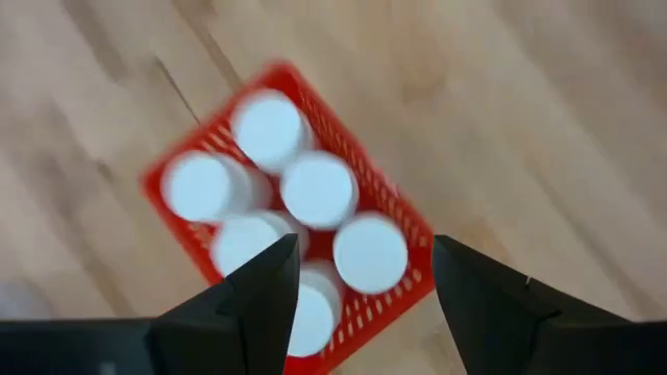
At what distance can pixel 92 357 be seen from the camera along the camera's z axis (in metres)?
0.036

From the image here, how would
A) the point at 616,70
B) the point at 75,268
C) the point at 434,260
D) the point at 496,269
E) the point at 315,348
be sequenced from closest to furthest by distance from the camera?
the point at 496,269
the point at 434,260
the point at 315,348
the point at 616,70
the point at 75,268

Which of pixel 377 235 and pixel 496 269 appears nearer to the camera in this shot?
pixel 496 269

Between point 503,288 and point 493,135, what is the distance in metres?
0.183

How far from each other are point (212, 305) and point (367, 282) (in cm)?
10.7

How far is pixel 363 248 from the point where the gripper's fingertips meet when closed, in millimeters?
52

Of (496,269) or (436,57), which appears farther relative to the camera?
(436,57)

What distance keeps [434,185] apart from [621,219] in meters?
0.122

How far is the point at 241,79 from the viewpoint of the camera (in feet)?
0.811

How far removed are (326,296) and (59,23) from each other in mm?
298

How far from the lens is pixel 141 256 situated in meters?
0.246

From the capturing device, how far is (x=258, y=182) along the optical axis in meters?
0.187

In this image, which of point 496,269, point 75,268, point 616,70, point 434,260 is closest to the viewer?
point 496,269

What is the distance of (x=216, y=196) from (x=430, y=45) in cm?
17.7

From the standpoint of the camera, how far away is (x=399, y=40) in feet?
0.781

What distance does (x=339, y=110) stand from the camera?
239 millimetres

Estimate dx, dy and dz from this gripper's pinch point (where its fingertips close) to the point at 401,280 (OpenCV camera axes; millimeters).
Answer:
(25, 29, 70)

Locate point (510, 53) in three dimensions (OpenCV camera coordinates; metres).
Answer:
(0.119, -0.094, 0.230)

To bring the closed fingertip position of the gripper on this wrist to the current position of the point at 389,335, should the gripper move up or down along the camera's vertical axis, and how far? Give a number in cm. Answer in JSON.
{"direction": "down", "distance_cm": 7.9}

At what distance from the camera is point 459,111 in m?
0.231

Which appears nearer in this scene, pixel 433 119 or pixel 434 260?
pixel 434 260

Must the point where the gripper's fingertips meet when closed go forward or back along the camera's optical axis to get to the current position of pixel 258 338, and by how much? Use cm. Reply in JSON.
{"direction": "back", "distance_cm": 4.2}

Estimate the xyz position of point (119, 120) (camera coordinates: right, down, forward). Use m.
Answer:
(-0.165, -0.054, 0.254)

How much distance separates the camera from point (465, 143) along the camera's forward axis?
0.754ft

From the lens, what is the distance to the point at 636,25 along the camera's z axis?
22.3 centimetres

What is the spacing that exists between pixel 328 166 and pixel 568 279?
0.179 metres

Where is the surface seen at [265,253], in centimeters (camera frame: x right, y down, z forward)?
(-1.9, 1.7, 9.0)
